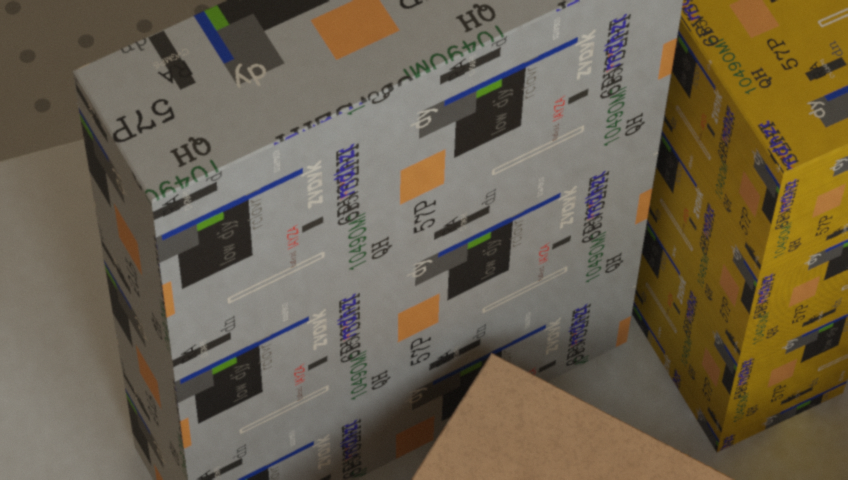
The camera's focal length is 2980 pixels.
Operator: The spot at <47, 127> — depth?
Robot: Approx. 2112 mm.
Operator: Report the depth value at the spot at <533, 383>.
Robot: Approx. 1160 mm.
Operator: What is the Euclidean distance between the spot at <533, 383> and the spot at <279, 335>?
Robot: Approx. 122 mm.
Operator: Looking from the camera, how much further away is the spot at <773, 414> than the spot at <761, 24>?
Robot: Approx. 167 mm.
Operator: Determine the distance from the spot at <612, 106> to the spot at <761, 24>.
Robot: Approx. 61 mm.
Operator: For the log: distance between the spot at <47, 127> and the spot at <773, 414>?
Robot: Approx. 979 mm.
Operator: So how far away from us is the spot at <612, 106> in this picture?
Robot: Approx. 1077 mm.
